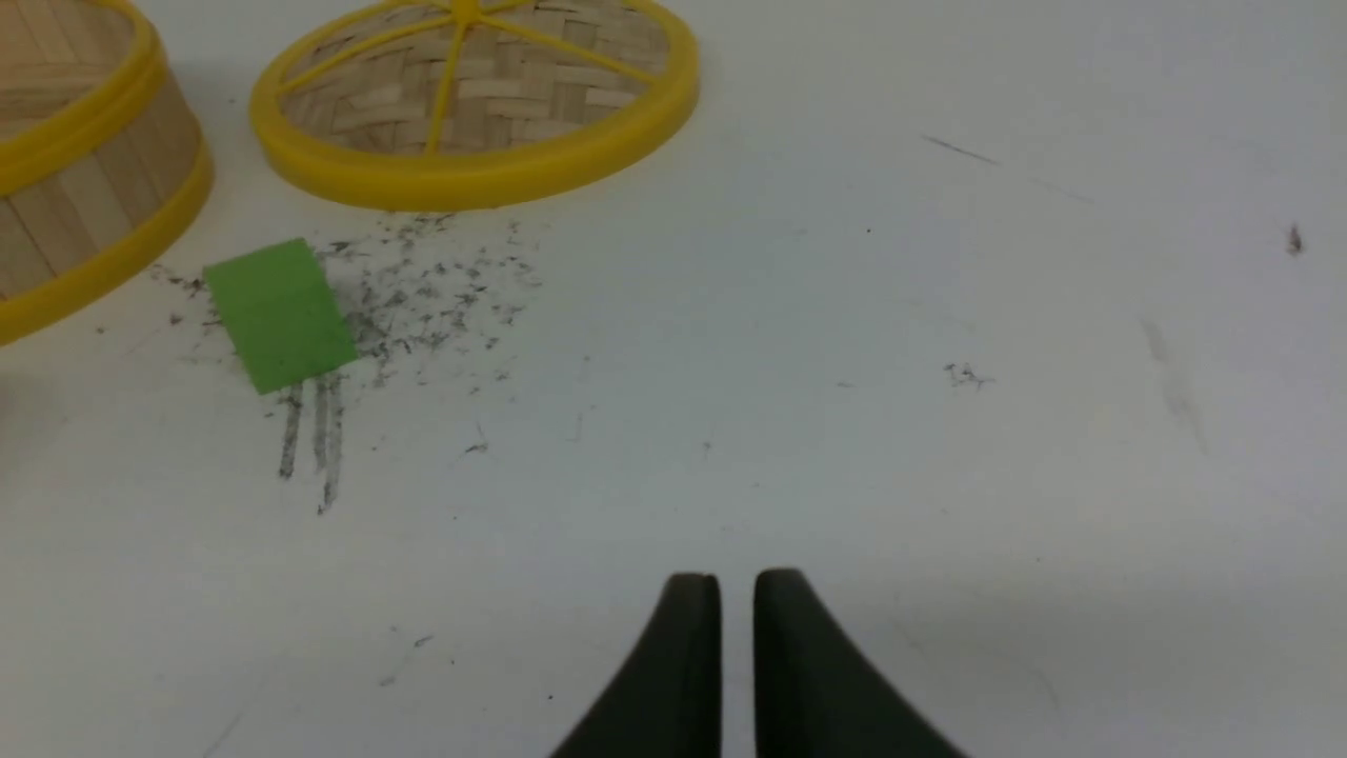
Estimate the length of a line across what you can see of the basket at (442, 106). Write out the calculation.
Real span ~ 18.1 cm
Edges: (252, 105), (694, 105)
Apparent span = 694 - 252 = 442 px
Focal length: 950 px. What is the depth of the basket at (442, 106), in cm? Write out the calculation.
Distance = focal length * real span / apparent span = 950 * 18.1 / 442 = 38.9 cm
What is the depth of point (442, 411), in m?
0.286
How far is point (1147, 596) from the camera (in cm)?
22.6
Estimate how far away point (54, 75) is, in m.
0.394
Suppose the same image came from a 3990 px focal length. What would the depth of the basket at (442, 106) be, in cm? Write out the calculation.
Distance = focal length * real span / apparent span = 3990 * 18.1 / 442 = 163.4 cm
